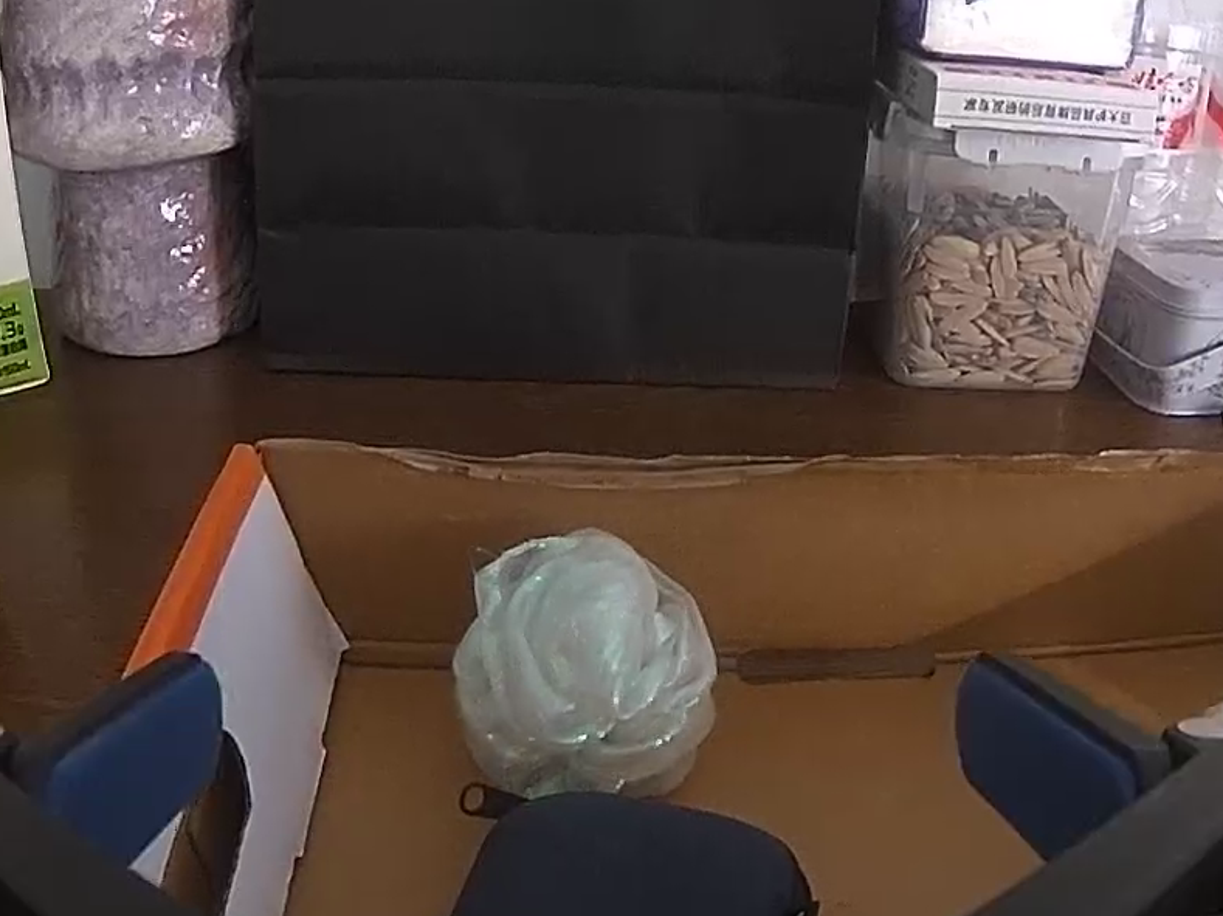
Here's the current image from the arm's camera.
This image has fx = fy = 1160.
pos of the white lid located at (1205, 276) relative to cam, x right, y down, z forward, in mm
(281, -46, 475)
